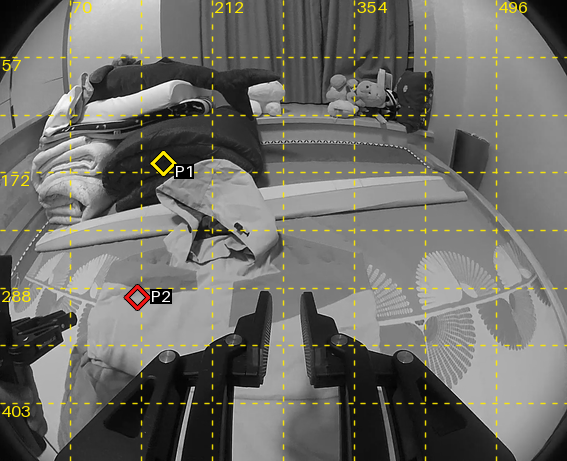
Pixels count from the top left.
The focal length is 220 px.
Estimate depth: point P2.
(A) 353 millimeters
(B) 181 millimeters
(A)
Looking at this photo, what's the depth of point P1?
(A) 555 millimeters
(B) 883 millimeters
(A)
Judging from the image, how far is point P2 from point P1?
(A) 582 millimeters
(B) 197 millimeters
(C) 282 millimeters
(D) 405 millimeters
(D)
